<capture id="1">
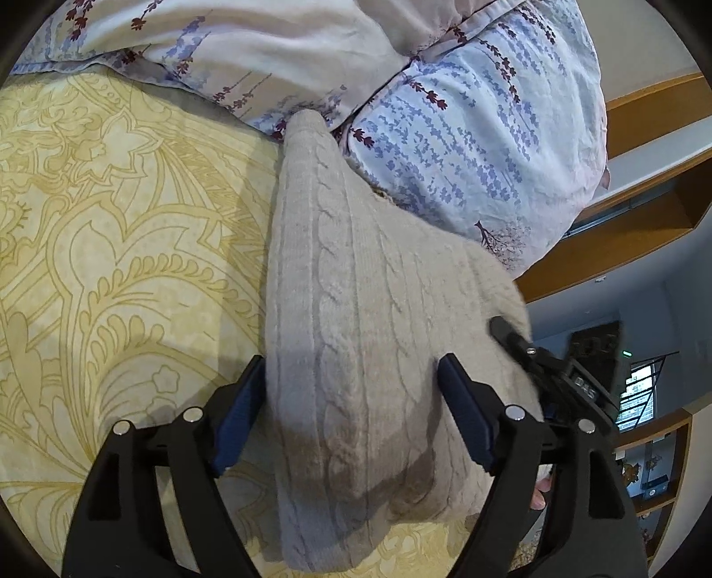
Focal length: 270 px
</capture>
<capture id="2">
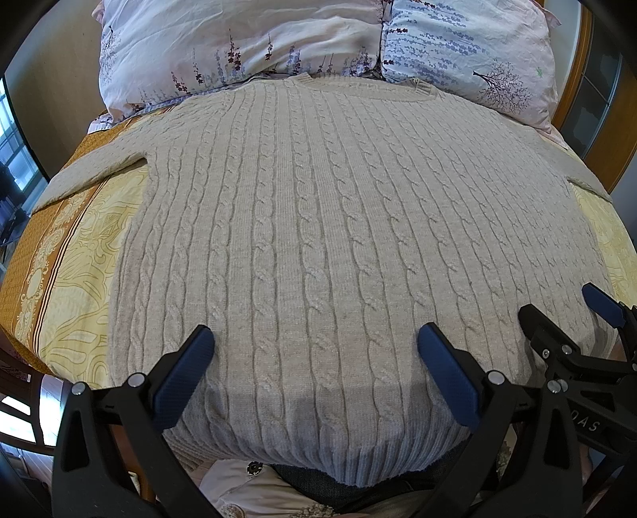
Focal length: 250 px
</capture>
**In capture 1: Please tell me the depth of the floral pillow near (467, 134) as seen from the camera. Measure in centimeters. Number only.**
18.8

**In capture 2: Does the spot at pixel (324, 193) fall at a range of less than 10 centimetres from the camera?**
No

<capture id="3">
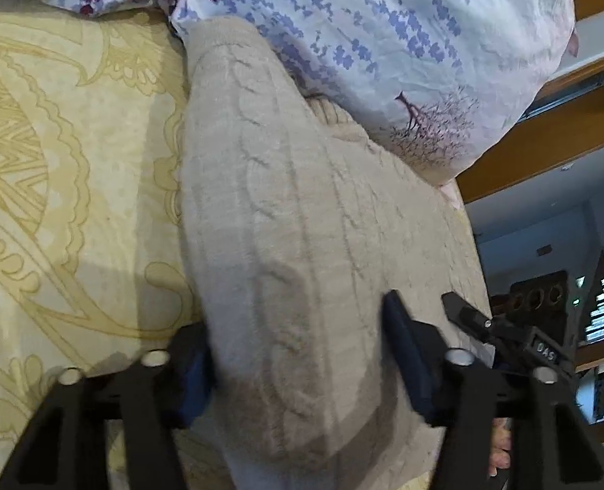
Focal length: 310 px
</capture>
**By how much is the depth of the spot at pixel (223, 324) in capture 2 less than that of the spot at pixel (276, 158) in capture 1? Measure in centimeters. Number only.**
5.0

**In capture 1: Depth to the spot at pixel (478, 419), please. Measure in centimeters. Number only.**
7.7

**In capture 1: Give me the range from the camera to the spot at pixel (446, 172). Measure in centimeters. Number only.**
20.8

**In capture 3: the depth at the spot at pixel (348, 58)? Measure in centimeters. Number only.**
16.0

